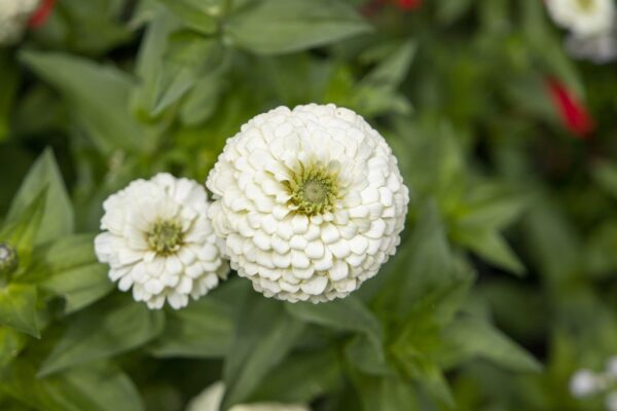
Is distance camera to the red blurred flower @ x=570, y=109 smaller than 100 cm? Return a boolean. True
